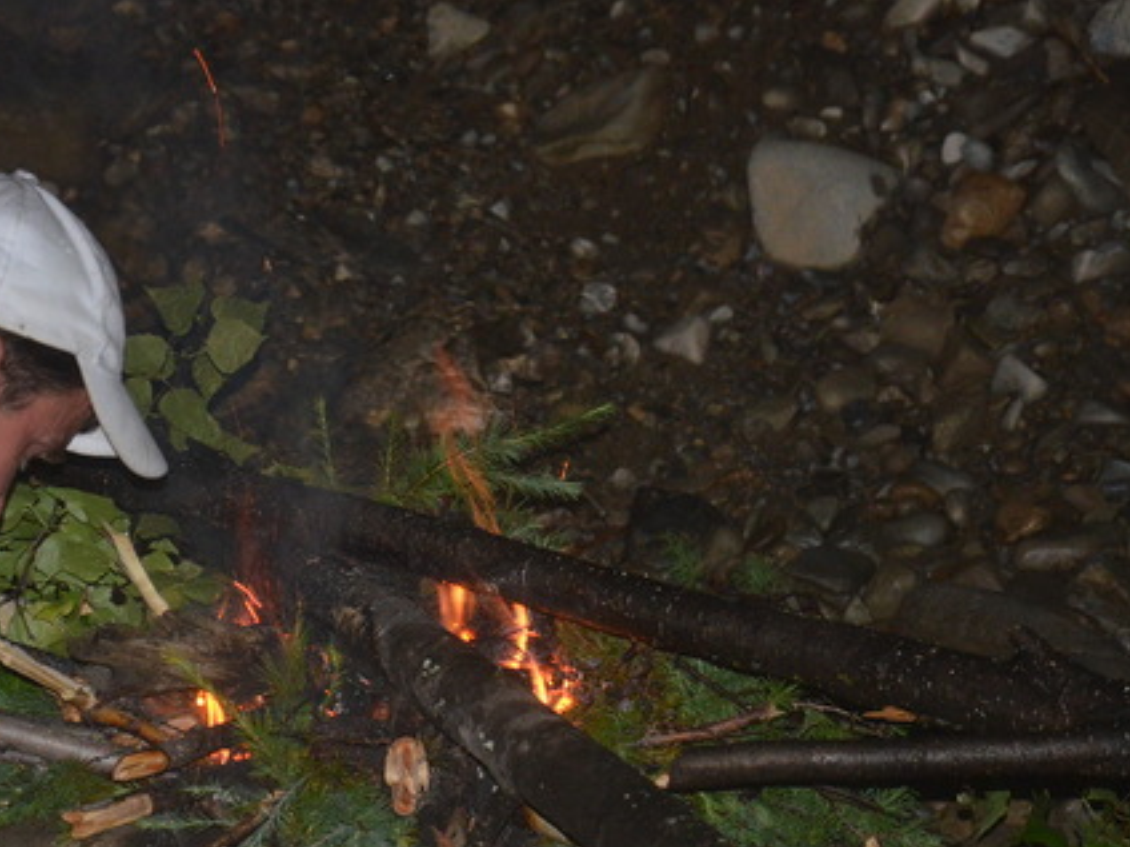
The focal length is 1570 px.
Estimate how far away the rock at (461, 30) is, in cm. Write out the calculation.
Edges: (426, 30), (490, 30)
Physical size ≈ 30.2 cm
Size in pixels = 490 - 426 = 64 px
Distance = focal length × physical size / size in pixels = 1570 × 30.2 / 64 = 740.8 cm
